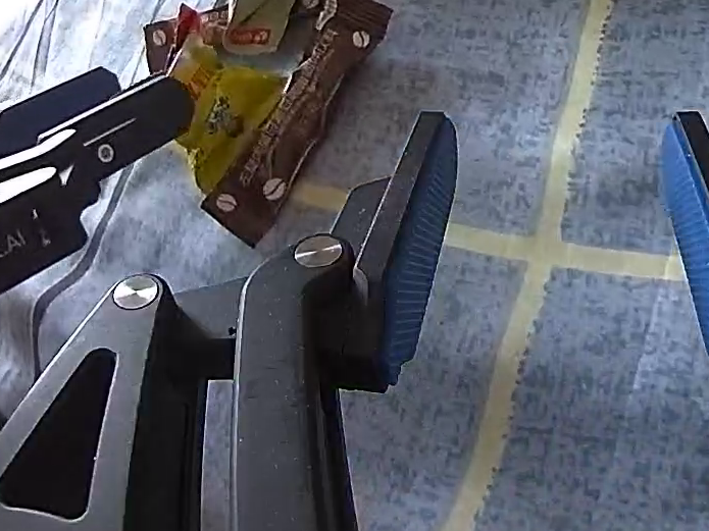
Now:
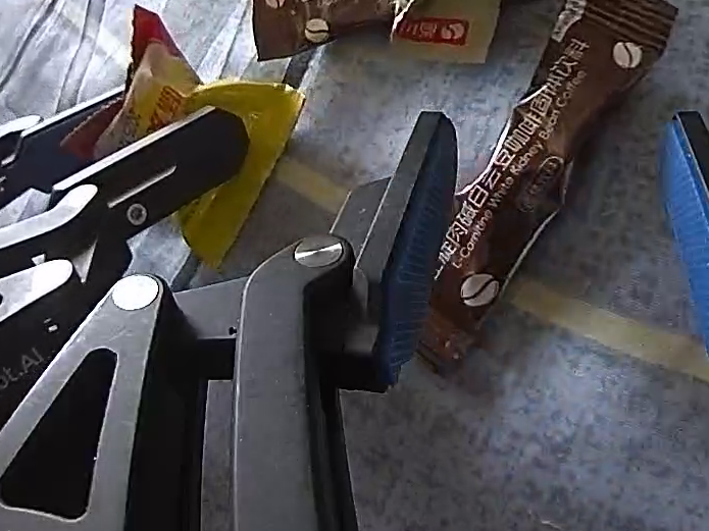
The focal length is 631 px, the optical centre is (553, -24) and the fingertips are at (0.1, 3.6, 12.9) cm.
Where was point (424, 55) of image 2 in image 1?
[243, 53]
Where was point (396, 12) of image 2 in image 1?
[226, 30]
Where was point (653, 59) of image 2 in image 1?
[377, 41]
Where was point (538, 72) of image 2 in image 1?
[306, 52]
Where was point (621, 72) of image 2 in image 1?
[356, 50]
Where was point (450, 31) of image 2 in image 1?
[259, 36]
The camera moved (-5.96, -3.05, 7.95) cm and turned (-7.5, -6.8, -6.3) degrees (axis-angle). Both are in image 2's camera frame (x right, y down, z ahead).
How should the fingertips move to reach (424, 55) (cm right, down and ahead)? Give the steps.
In image 1: (243, 53)
Lens distortion: noticeable, but triangulation still works here
Without the rotation = (243, 53) rotated by (7.5, 6.8, 6.3) degrees = (330, -60)
Parallax in y = -60 − 55 = -115 px
Pixels from centre = -60 − (-24) = -36 px
Depth = (focal length × move down − pixels from centre × move ahead) ÷ parallax = (631 × (-3.05) − (-36) × 7.95) ÷ (-115) = (-1924.55 − (-286.2)) ÷ (-115) = -1638.35 ÷ (-115) = 14.2 cm
Right of the camera = (x − centre x) × depth ÷ focal length = (424 − 553) × 14.2 ÷ 631 = -2.9 cm
Down from the camera = (y − centre y) × depth ÷ focal length = (55 − (-24)) × 14.2 ÷ 631 = 1.8 cm
Offset = (right, down, depth) − fingertips = (-2.9, 1.8, 14.2) − (0.1, 3.6, 12.9) = (-3.0, -1.8, 1.3) cm
Is that point where the fingertips would close? no
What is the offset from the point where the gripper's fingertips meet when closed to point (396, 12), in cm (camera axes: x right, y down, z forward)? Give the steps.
In image 1: (226, 30)
Lens distortion: noticeable, but triangulation still works here
Without the rotation = (226, 30) rotated by (7.5, 6.8, 6.3) degrees = (316, -84)
Parallax in y = -84 − 12 = -96 px
Pixels from centre = -84 − (-24) = -60 px
Depth = (focal length × move down − pixels from centre × move ahead) ÷ parallax = (631 × (-3.05) − (-60) × 7.95) ÷ (-96) = (-1924.55 − (-477)) ÷ (-96) = -1447.55 ÷ (-96) = 15.1 cm
Right of the camera = (x − centre x) × depth ÷ focal length = (396 − 553) × 15.1 ÷ 631 = -3.8 cm
Down from the camera = (y − centre y) × depth ÷ focal length = (12 − (-24)) × 15.1 ÷ 631 = 0.9 cm
Offset = (right, down, depth) − fingertips = (-3.8, 0.9, 15.1) − (0.1, 3.6, 12.9) = (-3.9, -2.7, 2.2) cm
Is that point where the fingertips would close? no
